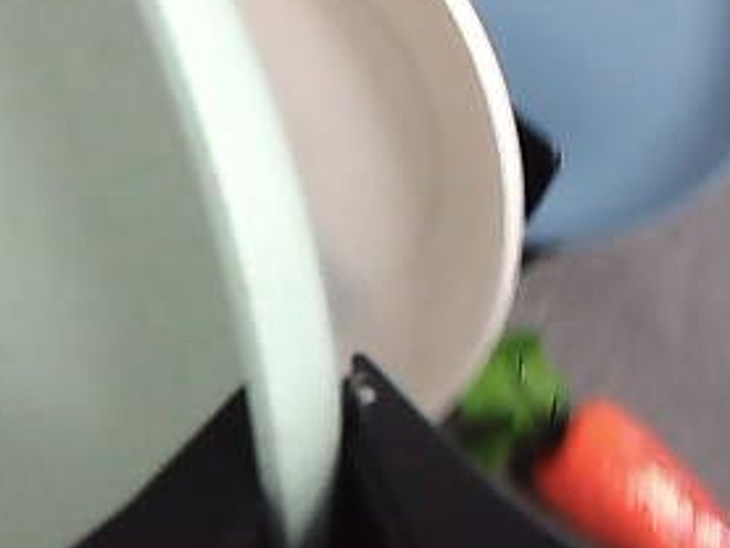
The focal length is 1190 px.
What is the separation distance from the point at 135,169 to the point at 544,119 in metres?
0.350

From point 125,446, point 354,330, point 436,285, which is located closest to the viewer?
point 125,446

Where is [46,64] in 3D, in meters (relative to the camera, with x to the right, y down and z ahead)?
(-0.044, -0.029, 0.162)

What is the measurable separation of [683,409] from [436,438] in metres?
0.389

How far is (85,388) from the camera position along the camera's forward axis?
174 mm

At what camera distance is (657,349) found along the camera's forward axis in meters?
0.495

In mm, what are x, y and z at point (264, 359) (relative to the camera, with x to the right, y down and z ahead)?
(-8, 7, 99)

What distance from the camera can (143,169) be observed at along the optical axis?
0.152 meters

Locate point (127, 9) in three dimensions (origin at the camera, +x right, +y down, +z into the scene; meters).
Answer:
(-0.029, -0.032, 0.144)

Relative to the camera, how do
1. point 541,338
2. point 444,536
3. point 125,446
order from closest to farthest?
point 444,536 < point 125,446 < point 541,338

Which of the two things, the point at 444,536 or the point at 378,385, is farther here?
the point at 378,385

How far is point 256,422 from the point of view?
100 mm

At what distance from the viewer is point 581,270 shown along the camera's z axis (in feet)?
1.679

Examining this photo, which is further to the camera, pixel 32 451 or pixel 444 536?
pixel 32 451

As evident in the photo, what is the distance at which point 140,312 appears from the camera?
0.161 m

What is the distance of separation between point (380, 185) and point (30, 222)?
0.627 ft

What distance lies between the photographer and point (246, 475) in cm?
10.5

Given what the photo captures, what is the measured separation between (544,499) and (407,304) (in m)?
0.101

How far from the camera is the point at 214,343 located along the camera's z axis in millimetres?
151

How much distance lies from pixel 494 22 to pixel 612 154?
0.239 feet

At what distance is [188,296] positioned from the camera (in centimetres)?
15.3

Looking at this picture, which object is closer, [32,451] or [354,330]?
[32,451]

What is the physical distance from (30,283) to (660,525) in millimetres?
285
